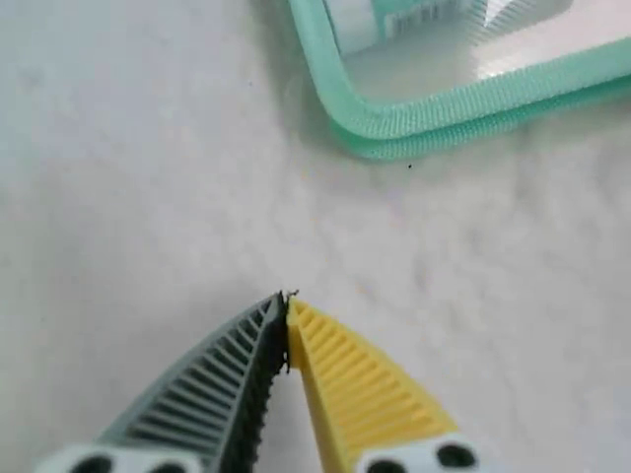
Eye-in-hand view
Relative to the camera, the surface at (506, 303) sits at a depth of 17.3 centimetres.
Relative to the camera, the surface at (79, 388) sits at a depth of 19.0 centimetres.
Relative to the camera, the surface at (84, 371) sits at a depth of 19.1 centimetres.
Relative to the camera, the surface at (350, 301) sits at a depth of 18.1 centimetres.
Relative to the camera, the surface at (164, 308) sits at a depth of 19.1 centimetres.
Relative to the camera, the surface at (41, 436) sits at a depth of 18.7 centimetres.
